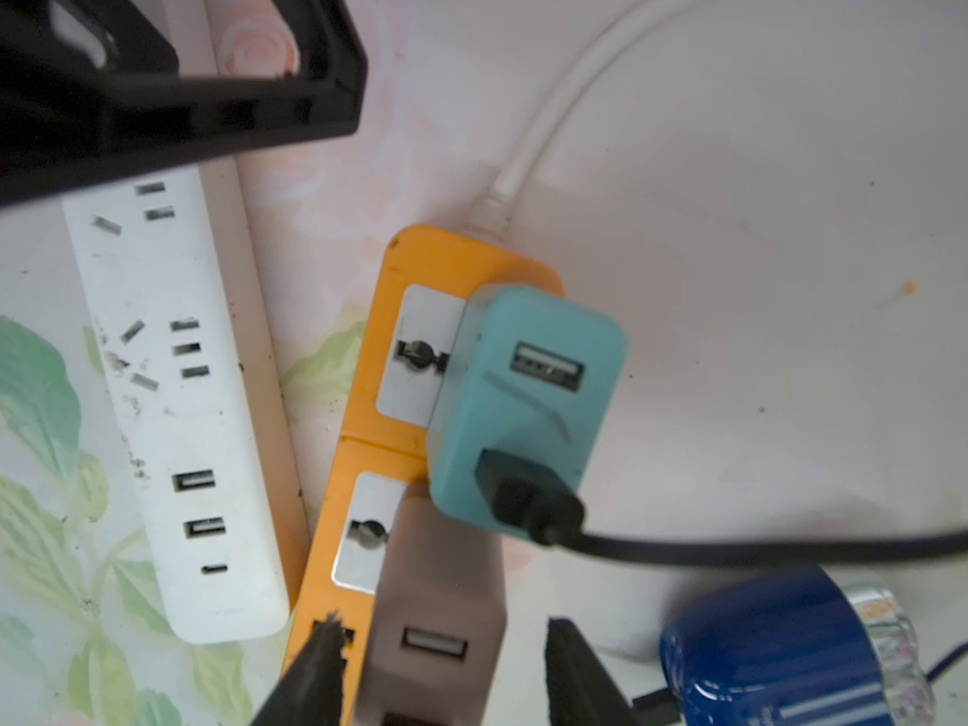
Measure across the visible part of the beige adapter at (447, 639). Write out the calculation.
Real span ~ 2.5 cm
Edge pixels: (371, 625), (499, 650)
Span in pixels = sqrt((499 - 371)**2 + (650 - 625)**2) = 130 px
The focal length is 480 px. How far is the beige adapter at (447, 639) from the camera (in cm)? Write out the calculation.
Distance = focal length * real span / span in pixels = 480 * 2.5 / 130 = 9.2 cm
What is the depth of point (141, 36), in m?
0.120
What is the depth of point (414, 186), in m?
0.153
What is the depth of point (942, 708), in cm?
17.9
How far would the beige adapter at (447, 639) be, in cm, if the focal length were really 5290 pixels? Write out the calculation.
Distance = focal length * real span / span in pixels = 5290 * 2.5 / 130 = 101.7 cm
